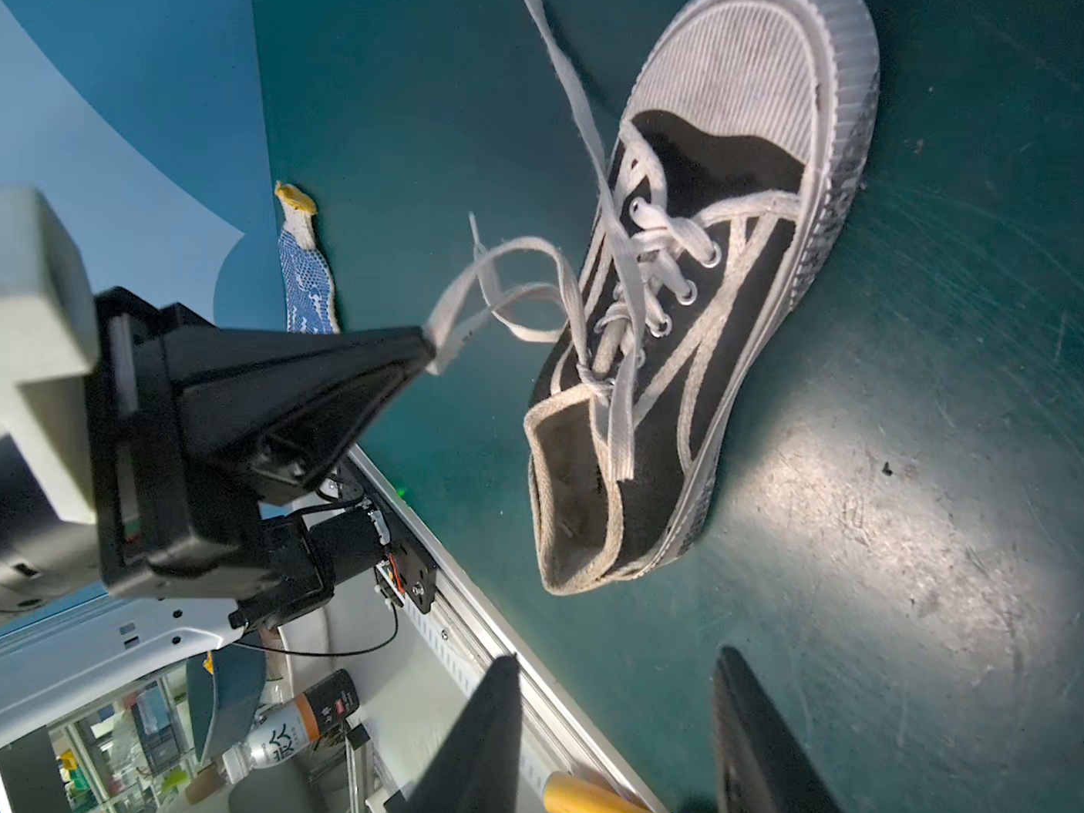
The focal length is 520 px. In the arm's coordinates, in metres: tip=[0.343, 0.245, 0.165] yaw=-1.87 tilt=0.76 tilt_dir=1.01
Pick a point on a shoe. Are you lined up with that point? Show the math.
Shoe: at (728, 178)
Going straight down, the gripper lands at: (866, 431)
Error right in the image ≈ -0.045 m
Error up in the image ≈ 0.087 m
Image right, in the arm's axes = (cos(yaw), sin(yaw)) = (cos(-1.87), sin(-1.87)) = (-0.295, -0.956)
Image up, in the arm's axes = (-sin(yaw), cos(yaw)) = (0.956, -0.295)
Move = error right · image right + error up · image up = -0.045 · (-0.295, -0.956) + 0.087 · (0.956, -0.295) = (0.096, 0.017) m
Goal = tip + move = (0.343, 0.245) + (0.096, 0.017) = (0.439, 0.262) m
Length of the move = √(0.096² + 0.017²) = 0.097 m
Lined up (within 0.02 m)? 0.097 ≥ 0.02, so no
